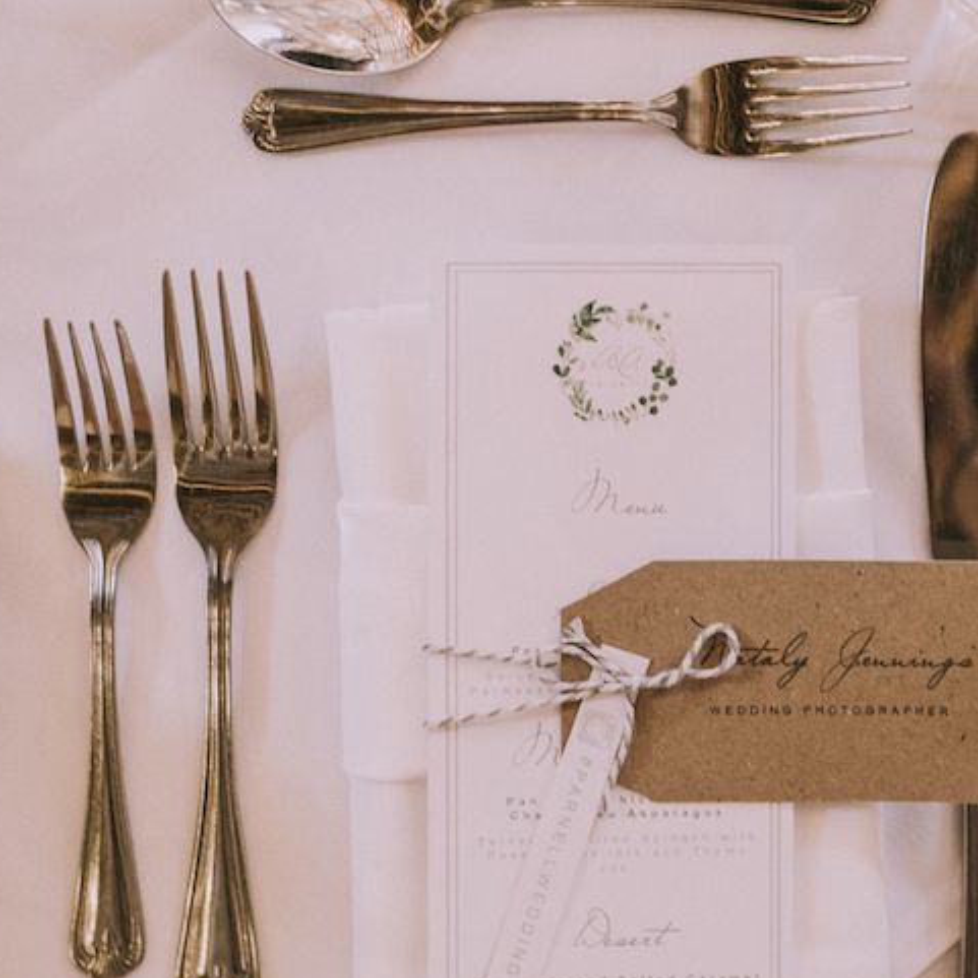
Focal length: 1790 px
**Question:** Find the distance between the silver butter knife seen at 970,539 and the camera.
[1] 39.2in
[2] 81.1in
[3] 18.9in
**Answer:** 3

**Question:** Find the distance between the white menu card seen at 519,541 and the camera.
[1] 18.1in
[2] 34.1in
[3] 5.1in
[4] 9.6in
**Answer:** 1

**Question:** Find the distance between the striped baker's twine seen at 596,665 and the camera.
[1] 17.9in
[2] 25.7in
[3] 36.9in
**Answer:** 1

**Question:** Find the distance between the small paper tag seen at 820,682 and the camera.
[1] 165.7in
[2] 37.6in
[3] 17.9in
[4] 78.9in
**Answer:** 3

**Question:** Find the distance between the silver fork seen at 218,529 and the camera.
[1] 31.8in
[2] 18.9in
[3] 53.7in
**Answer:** 2

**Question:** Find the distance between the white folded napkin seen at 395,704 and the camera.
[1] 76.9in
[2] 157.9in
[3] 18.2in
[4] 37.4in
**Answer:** 3

